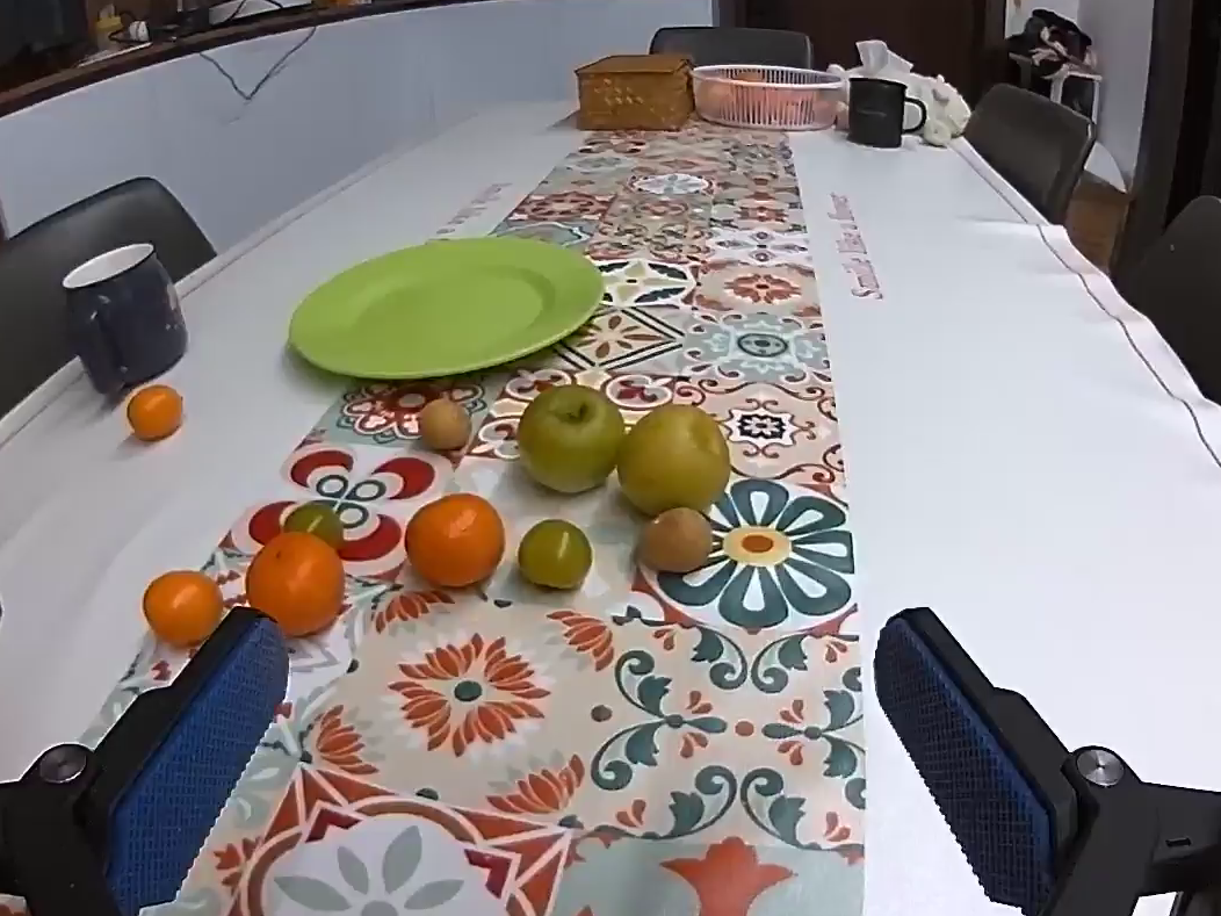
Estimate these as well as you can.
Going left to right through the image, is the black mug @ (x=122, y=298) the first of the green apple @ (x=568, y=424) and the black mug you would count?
Yes.
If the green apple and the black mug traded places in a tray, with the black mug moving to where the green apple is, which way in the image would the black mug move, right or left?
Right.
